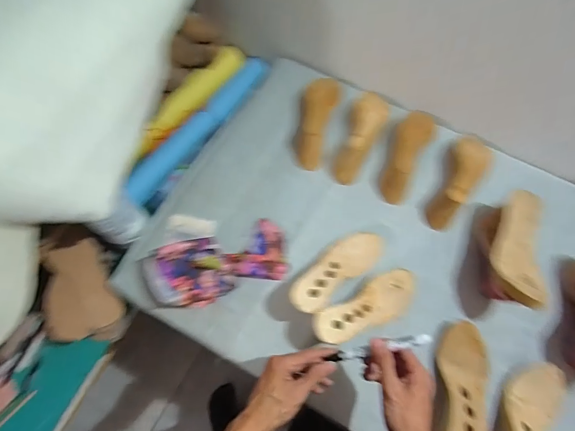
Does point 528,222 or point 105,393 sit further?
point 105,393

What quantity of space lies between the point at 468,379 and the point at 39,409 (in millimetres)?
860

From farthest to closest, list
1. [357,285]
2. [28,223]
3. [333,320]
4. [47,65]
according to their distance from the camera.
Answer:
[357,285]
[333,320]
[28,223]
[47,65]

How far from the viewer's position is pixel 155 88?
58.8cm

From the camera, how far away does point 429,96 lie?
1023 mm

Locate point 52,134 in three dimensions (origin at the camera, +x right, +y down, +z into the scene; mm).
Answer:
(-310, -107, 458)

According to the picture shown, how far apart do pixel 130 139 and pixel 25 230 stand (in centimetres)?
19.7

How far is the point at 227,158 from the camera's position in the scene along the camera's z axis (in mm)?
770

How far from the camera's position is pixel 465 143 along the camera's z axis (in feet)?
2.442

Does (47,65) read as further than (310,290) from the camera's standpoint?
No

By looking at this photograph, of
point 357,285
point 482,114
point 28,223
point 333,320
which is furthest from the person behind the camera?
point 482,114

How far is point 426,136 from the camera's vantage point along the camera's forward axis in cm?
76.0

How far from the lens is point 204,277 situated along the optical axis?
63.3 centimetres

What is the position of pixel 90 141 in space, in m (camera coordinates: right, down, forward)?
(-0.283, -0.107, 0.500)

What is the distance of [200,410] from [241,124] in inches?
42.64

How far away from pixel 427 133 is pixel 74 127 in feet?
2.183

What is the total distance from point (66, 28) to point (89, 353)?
644 millimetres

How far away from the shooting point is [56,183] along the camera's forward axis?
48.0cm

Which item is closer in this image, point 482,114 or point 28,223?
point 28,223

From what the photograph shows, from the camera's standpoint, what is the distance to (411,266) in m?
0.769

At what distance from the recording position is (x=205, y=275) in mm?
635

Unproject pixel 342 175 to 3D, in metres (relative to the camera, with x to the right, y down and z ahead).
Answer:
(0.125, -0.090, 0.788)

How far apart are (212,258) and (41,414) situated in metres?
0.511
